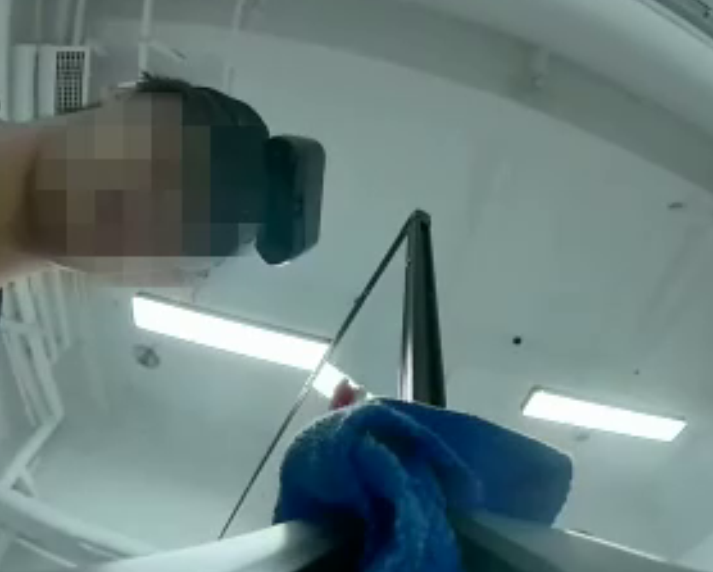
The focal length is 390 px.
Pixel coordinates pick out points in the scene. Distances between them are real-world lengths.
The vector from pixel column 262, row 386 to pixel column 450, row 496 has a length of 224 cm.
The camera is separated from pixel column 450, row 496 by 9 cm.
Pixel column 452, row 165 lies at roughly 176 cm from the camera.
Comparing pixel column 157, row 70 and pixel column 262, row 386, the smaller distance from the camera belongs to pixel column 157, row 70.
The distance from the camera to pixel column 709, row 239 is 163 cm.
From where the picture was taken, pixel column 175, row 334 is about 163 cm away.
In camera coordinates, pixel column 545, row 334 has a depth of 205 cm.
